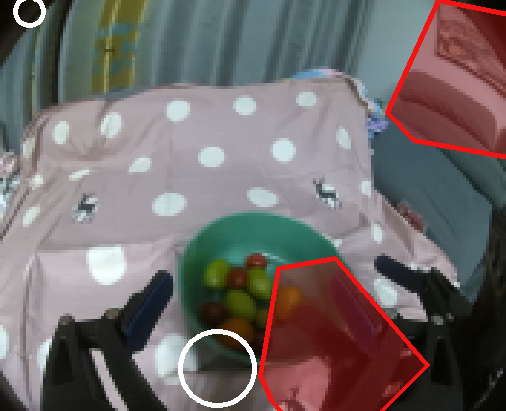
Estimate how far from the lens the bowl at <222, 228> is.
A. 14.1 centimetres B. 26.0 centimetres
B
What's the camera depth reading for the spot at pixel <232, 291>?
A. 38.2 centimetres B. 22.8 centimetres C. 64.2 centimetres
B
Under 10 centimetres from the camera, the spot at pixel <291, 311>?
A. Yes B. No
B
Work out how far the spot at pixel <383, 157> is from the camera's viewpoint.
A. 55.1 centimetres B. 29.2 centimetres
A
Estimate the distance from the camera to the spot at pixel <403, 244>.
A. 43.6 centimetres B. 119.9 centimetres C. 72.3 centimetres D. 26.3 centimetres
A
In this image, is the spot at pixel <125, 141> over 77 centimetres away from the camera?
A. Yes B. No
B
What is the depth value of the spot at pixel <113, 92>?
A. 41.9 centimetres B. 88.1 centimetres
A
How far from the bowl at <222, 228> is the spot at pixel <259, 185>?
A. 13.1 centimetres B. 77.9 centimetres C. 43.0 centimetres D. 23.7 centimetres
D
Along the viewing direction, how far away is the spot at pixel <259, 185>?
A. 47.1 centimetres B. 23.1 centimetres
A
